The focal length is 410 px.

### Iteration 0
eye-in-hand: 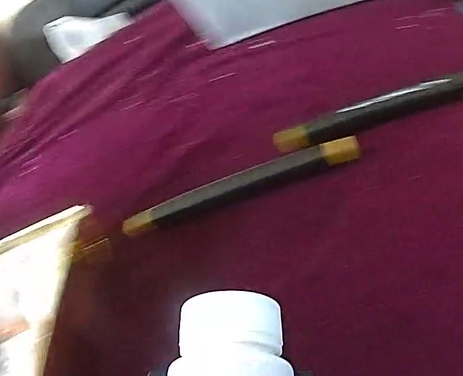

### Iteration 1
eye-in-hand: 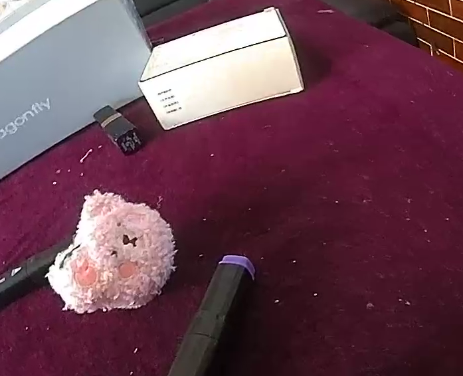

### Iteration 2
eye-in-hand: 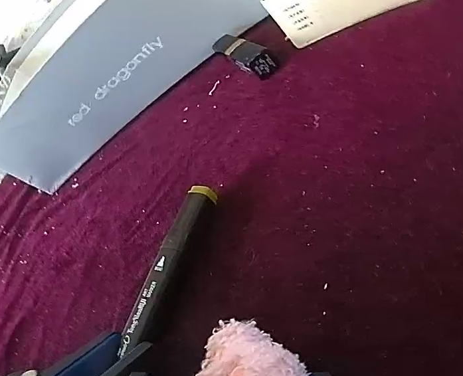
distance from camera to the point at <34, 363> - 235 millimeters
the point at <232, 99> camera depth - 265 millimeters
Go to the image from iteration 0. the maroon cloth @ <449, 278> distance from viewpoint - 166 millimeters
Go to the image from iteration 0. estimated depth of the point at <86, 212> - 272 millimeters
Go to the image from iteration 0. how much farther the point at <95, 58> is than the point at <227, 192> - 354 millimeters
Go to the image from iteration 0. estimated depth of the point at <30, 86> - 1543 millimeters
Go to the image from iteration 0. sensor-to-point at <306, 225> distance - 223 millimeters
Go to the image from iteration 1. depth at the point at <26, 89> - 296 millimeters
